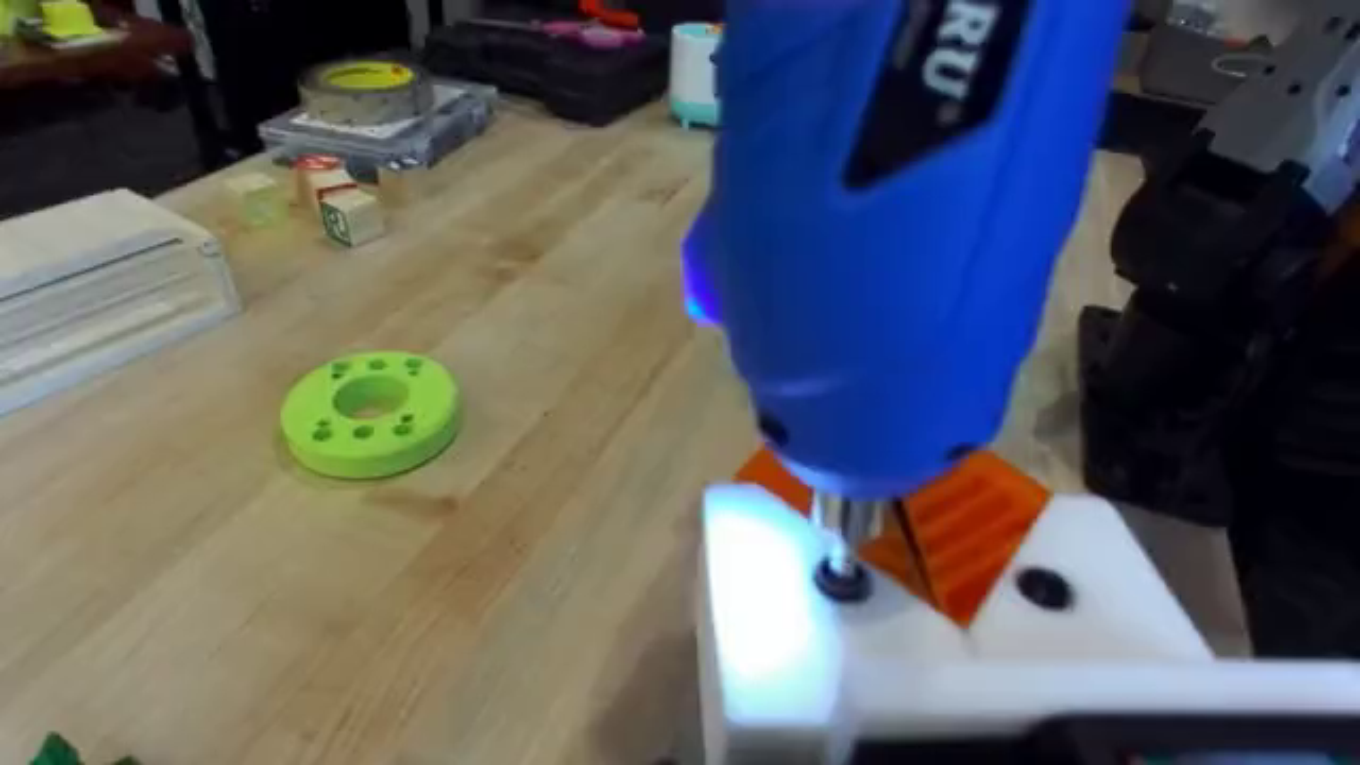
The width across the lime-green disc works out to 9 cm.
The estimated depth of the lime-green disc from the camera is 42 cm.
